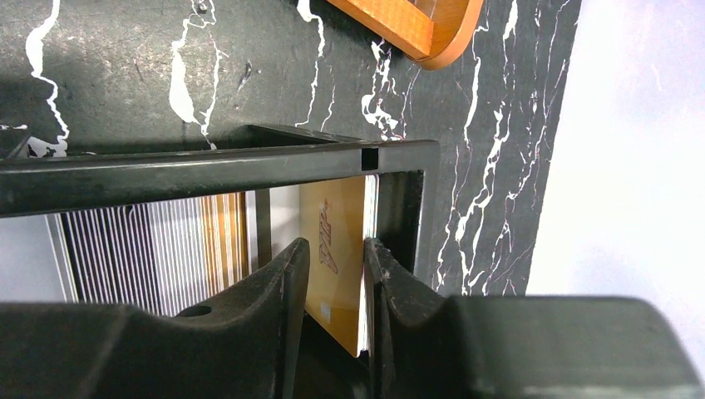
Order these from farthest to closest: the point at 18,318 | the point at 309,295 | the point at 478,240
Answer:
the point at 478,240
the point at 309,295
the point at 18,318

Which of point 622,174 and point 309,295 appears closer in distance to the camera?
point 309,295

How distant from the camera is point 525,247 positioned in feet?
1.24

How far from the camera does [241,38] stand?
153 millimetres

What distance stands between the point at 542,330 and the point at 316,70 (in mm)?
170

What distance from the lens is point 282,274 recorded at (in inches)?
3.98

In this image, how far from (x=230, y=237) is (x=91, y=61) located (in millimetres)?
83

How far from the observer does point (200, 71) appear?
0.482 ft

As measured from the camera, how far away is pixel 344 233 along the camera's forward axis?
0.14m

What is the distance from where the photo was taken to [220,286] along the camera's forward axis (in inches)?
6.50

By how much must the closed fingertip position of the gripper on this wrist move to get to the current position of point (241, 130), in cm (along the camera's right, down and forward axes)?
(-4.3, -5.1, 1.4)

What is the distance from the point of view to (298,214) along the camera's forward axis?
157 millimetres

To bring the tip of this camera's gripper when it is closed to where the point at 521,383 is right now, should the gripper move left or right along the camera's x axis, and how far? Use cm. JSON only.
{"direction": "right", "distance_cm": 2.2}

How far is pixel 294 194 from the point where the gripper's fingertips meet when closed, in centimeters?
2.8

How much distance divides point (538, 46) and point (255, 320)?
1.066 ft

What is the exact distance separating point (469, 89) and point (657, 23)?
8.25 inches

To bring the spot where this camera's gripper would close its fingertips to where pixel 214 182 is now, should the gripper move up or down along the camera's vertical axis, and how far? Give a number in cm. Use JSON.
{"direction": "up", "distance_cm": 2.3}

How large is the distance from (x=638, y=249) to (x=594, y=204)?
57 millimetres

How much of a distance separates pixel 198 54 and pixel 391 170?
3.85 inches

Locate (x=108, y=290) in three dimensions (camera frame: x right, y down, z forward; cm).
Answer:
(-9.2, 3.3, 13.4)

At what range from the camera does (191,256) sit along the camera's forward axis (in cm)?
15.4

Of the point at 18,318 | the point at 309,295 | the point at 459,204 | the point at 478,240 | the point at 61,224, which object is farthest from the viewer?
the point at 478,240

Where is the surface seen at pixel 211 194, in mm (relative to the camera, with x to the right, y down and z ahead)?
(-34, -2, 86)

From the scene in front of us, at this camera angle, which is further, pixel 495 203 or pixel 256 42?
pixel 495 203

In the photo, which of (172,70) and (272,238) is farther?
(272,238)

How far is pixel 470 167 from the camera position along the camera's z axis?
279 mm

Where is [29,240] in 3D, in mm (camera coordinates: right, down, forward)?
(-108, 12, 119)
